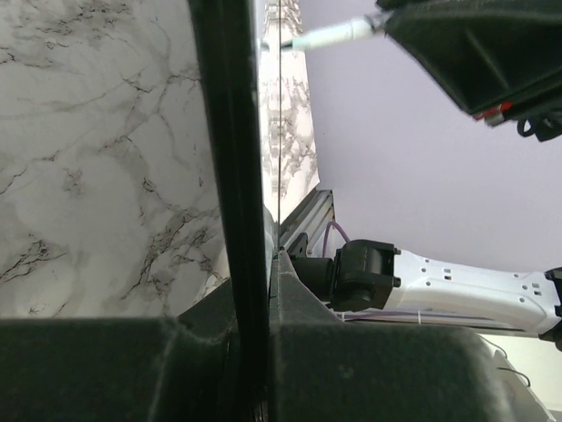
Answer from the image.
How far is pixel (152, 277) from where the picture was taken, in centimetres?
Roughly 26.0 centimetres
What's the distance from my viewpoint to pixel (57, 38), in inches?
Roughly 7.6 inches
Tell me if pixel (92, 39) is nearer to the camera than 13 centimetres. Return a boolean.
False
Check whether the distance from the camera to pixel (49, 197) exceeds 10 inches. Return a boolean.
False
